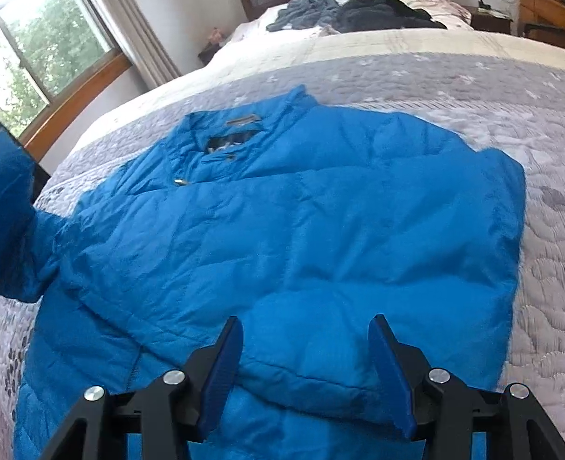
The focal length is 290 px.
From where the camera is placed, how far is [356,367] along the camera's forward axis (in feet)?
0.381

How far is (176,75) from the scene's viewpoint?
1.901m

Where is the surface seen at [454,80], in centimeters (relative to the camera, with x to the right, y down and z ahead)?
(20.1, -18.6, 26.4)

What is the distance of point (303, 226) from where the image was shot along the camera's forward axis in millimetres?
184

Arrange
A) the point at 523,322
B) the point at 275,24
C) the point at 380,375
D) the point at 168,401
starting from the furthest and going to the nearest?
the point at 275,24 → the point at 523,322 → the point at 380,375 → the point at 168,401

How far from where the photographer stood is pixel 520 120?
0.199 metres

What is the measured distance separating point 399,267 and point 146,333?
0.175 m

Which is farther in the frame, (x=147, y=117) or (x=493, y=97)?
(x=147, y=117)

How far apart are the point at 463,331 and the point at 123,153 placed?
537mm

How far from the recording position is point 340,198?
0.184 metres

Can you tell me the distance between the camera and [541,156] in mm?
170

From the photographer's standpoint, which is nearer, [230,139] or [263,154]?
[263,154]

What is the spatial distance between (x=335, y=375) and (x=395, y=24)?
70.1 cm

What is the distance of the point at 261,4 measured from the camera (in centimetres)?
201.3

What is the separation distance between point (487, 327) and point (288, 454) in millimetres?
116

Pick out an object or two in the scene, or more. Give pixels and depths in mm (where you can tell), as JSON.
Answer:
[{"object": "blue puffer jacket", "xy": [305, 228], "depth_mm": 182}, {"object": "desk", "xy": [547, 8]}]

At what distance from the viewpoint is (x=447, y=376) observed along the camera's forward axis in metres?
0.067

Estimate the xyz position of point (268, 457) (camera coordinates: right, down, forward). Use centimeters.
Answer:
(-1.0, 11.7, 11.3)
